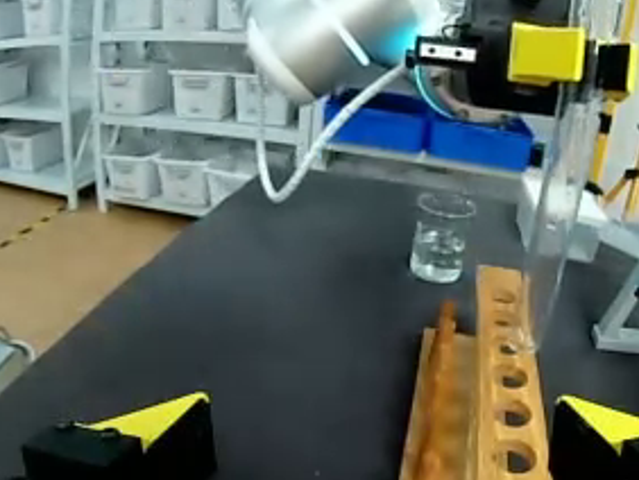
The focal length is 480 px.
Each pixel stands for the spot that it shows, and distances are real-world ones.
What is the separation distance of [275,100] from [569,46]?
200.4cm

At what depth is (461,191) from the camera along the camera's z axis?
7.158 feet

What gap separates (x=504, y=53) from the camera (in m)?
0.235

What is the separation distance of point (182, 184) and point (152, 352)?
77.22 inches

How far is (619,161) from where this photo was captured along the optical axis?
206.8 centimetres

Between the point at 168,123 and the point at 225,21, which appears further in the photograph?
the point at 168,123

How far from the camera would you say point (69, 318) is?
63.78 inches

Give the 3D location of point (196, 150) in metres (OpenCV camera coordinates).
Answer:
(-0.653, -0.462, 2.422)

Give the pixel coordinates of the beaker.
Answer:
[440, 236]

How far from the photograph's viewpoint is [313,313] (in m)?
0.445

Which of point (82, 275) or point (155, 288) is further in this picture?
point (82, 275)

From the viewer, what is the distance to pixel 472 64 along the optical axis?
241 mm

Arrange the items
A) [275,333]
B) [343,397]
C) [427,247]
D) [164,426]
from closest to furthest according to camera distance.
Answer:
[164,426] < [343,397] < [275,333] < [427,247]

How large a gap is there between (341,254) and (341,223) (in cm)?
9.1

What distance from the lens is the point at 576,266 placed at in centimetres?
55.4

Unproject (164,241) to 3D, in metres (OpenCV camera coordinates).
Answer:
(-0.749, 0.006, 2.220)

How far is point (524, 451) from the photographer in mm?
192

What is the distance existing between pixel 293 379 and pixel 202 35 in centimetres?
192.6
